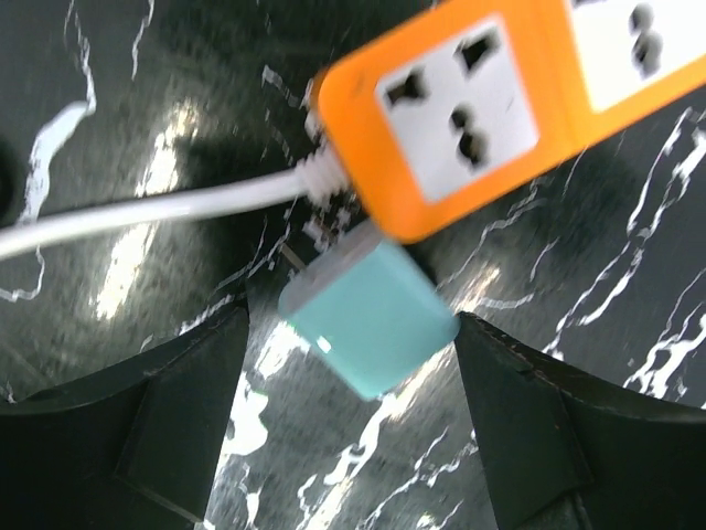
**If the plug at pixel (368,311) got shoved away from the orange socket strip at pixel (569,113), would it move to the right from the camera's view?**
no

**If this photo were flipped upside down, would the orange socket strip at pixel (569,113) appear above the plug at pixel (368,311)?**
no

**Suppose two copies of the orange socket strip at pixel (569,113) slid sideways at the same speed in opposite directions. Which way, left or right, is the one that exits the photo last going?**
left

